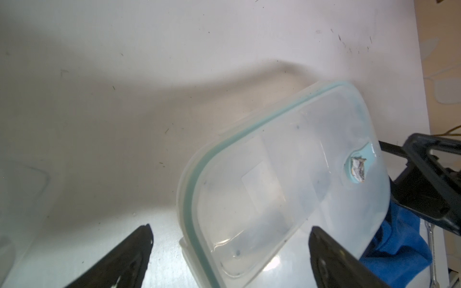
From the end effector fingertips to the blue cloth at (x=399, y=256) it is 12.1 inches.
